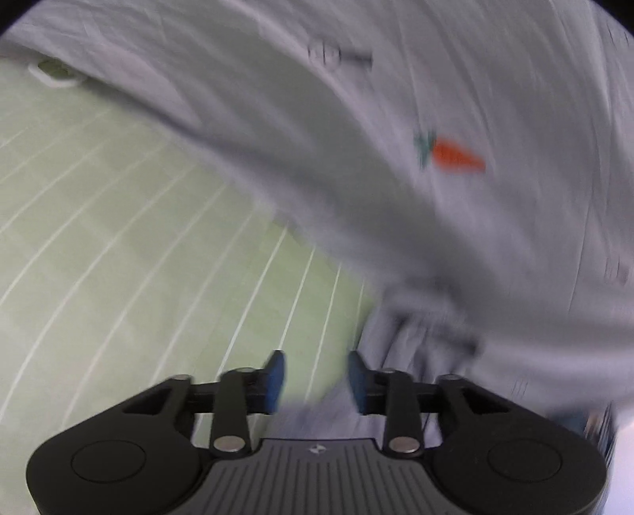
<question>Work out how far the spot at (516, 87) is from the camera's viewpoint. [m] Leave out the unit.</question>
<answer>0.165</answer>
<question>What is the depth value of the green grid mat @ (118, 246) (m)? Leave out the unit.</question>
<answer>0.168</answer>
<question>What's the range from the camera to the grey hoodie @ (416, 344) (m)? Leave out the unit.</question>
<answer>0.323</answer>
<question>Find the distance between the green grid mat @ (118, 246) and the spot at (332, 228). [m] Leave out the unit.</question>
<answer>0.220</answer>
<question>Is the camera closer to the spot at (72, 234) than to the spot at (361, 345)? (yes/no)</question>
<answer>Yes.</answer>
